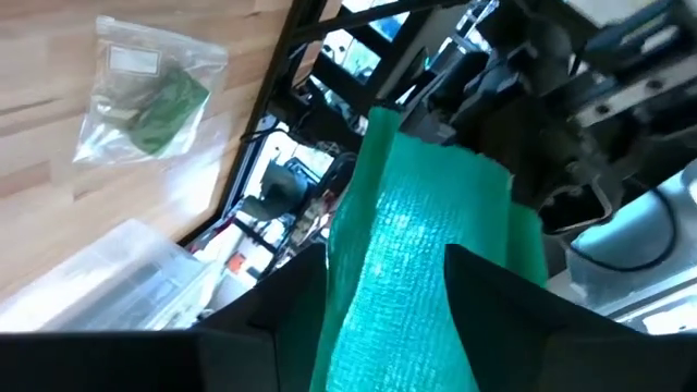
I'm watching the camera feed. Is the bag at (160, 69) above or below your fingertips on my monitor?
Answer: above
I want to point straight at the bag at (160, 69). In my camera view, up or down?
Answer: up
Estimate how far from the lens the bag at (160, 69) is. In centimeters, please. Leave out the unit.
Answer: 37.4
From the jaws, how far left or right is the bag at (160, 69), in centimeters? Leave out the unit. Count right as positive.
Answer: -21.9
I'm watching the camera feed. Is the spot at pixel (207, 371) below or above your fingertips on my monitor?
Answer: below
